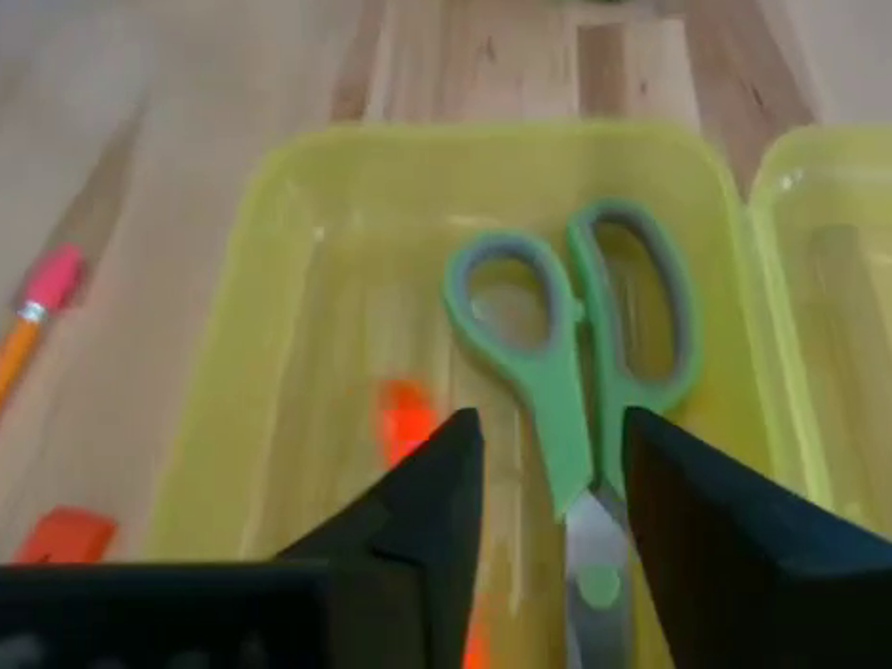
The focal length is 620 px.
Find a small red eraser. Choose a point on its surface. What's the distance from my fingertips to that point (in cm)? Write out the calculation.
Where the fingertips would meet: pixel (562, 434), depth ~ 10.9 cm
Small red eraser: pixel (56, 277), depth ~ 22.5 cm
Forward = object depth - fingertip depth = 22.5 - 10.9 = 11.6 cm
Right of the fingertips ~ -17.5 cm
Down from the fingertips ~ -3.7 cm
Total distance = sqrt(forward**2 + right**2 + down**2) = sqrt(11.6**2 + (-17.5)**2 + (-3.7)**2) = 21.3 cm
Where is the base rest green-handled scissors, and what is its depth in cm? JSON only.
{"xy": [586, 475], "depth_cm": 16.2}
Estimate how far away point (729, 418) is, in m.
0.167
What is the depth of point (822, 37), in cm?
24.0
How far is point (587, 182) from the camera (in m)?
0.201
